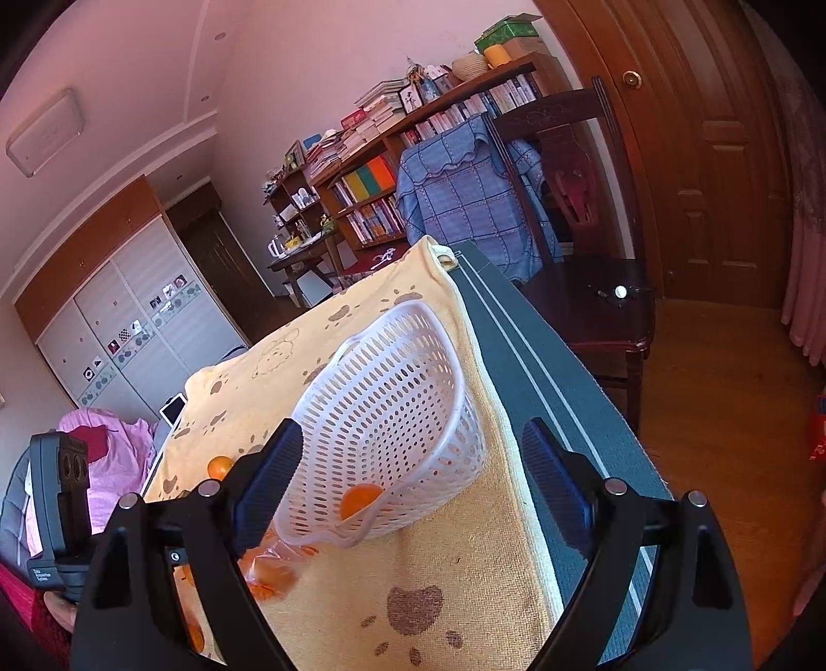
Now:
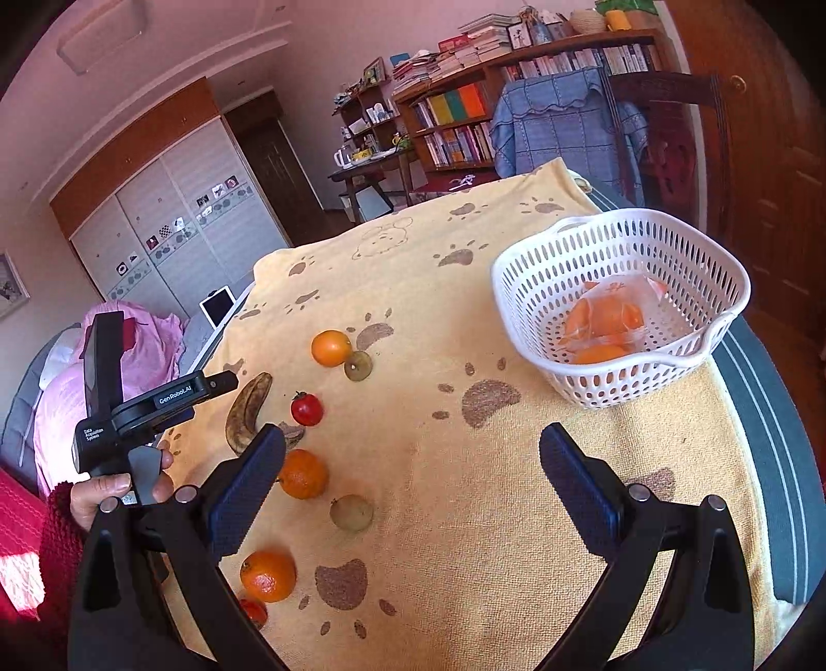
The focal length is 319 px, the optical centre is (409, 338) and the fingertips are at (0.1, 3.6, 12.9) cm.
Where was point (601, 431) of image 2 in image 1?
[388, 549]
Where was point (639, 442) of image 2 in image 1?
[412, 559]
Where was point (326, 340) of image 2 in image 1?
[216, 465]
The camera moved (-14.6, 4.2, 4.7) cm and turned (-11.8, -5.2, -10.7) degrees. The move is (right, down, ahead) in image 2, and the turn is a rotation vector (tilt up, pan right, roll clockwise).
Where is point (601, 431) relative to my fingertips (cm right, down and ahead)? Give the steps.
Match in image 1: (388, 549)
Lens distortion: too large to triangulate
Depth by eye ≈ 17.6 cm
Right of the camera ≈ 12.6 cm
Down from the camera ≈ 6.1 cm
From the fingertips = (right, down, depth) - fingertips = (12.6, 6.1, 17.6) - (0.1, 3.6, 12.9) = (12.5, 2.5, 4.7) cm
Between the fingers? no
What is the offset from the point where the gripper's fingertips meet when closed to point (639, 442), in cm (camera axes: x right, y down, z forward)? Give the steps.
Match in image 1: (412, 559)
Lens distortion: too large to triangulate
Depth by eye ≈ 15.2 cm
Right of the camera ≈ 14.3 cm
Down from the camera ≈ 6.4 cm
From the fingertips = (right, down, depth) - fingertips = (14.3, 6.4, 15.2) - (0.1, 3.6, 12.9) = (14.2, 2.8, 2.3) cm
Between the fingers? no
